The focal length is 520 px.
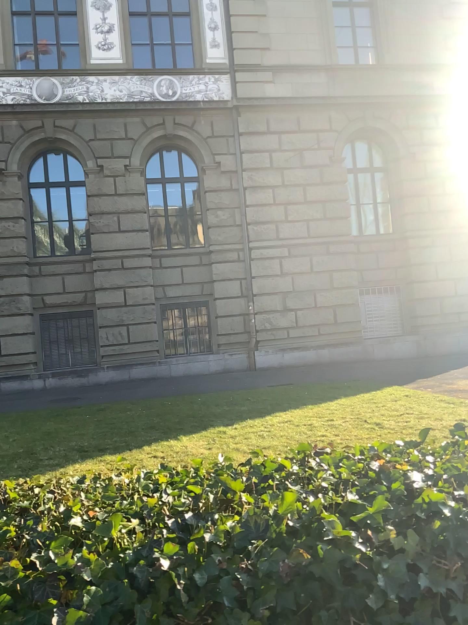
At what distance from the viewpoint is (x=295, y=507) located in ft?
4.68

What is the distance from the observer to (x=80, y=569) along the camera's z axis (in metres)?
1.25

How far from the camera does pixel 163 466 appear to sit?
1.83 metres

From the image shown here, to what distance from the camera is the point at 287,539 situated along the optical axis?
4.28 ft

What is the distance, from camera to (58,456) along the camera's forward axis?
4.75 m

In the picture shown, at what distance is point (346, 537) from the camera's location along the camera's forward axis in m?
1.33

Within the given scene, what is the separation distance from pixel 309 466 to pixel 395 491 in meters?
0.32

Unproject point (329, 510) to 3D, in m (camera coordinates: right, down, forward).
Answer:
(0.27, 0.57, 1.44)

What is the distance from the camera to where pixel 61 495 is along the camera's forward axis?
1.64 m

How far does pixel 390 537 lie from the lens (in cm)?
132

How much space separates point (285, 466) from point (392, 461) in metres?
0.36

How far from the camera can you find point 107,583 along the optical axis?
117 centimetres

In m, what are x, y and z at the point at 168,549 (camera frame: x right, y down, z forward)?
(-0.16, 0.59, 1.26)

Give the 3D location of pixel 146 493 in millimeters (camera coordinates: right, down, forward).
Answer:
(-265, 572, 1583)
